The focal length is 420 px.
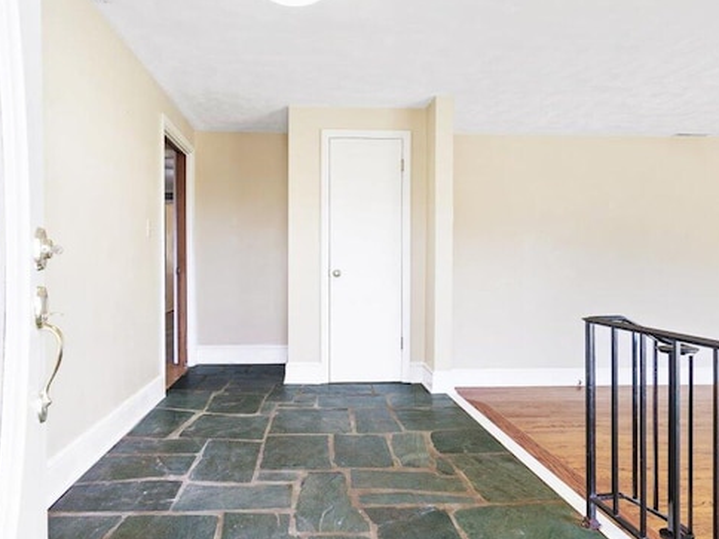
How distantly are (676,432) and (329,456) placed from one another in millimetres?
1442

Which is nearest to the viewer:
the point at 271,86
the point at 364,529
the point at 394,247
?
the point at 364,529

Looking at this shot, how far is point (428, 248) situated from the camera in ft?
11.2

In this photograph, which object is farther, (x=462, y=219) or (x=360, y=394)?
(x=462, y=219)

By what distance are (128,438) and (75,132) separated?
5.32 feet

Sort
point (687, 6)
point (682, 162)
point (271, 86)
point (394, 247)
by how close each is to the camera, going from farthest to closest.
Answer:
point (682, 162)
point (394, 247)
point (271, 86)
point (687, 6)

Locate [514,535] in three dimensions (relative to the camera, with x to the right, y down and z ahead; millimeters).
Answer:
(563, 979, 1620)

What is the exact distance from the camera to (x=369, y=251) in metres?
3.52

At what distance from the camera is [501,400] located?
3.64 meters

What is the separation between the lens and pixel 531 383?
13.7ft

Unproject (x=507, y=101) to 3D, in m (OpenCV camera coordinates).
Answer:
(1.14, -1.31, 3.36)

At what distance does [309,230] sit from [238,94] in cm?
117

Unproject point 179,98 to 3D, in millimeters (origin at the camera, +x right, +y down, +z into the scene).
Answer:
(-1408, -1326, 3118)

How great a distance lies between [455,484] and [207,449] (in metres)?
1.25

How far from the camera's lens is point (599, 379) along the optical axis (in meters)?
4.46

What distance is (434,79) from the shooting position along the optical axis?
2.94 meters

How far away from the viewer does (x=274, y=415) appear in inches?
107

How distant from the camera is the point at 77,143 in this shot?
179 cm

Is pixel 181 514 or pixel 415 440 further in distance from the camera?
pixel 415 440

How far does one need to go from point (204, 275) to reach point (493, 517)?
3238mm

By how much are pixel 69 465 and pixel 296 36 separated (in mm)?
2412

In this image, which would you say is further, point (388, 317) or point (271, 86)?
point (388, 317)

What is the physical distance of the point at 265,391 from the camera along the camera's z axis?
10.5 ft
